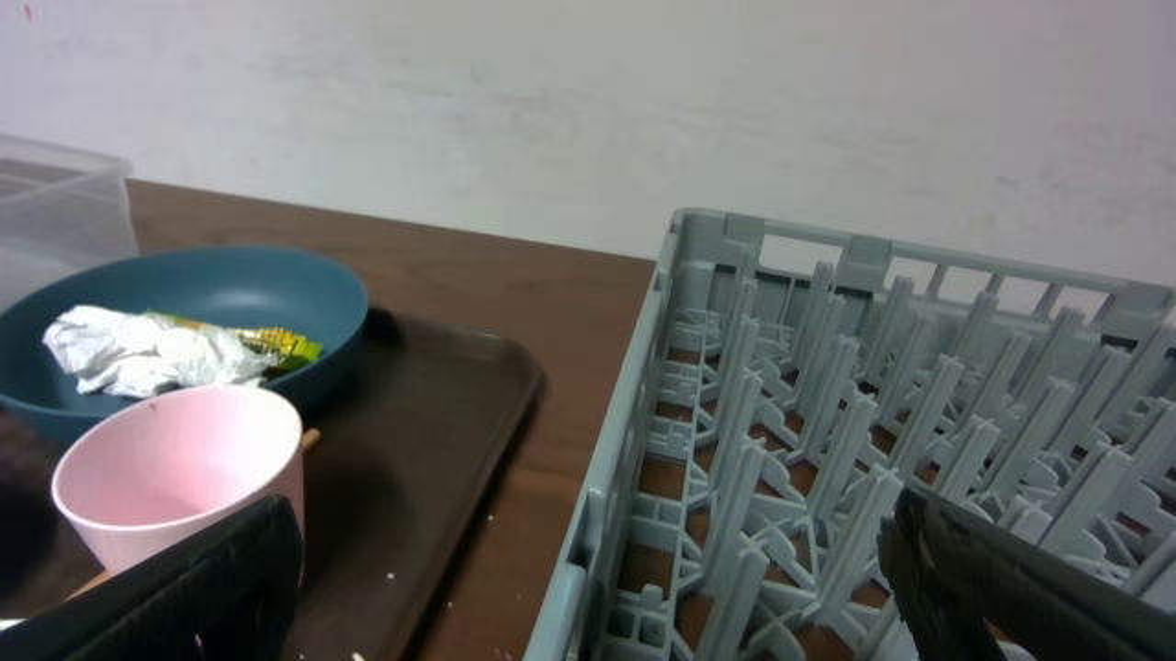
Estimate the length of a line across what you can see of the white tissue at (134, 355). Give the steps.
True span ≈ 11.9 cm
Edges: (45, 345), (261, 371)
Apparent span = sqrt((261 - 45)^2 + (371 - 345)^2) = 218 px
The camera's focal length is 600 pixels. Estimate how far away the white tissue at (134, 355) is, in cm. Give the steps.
Depth = focal length * true span / apparent span = 600 * 11.9 / 218 = 32.8 cm
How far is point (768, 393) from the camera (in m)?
0.423
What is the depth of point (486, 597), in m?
0.270
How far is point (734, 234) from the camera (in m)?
0.462
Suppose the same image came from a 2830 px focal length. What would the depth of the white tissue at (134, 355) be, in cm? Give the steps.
Depth = focal length * true span / apparent span = 2830 * 11.9 / 218 = 154.5 cm
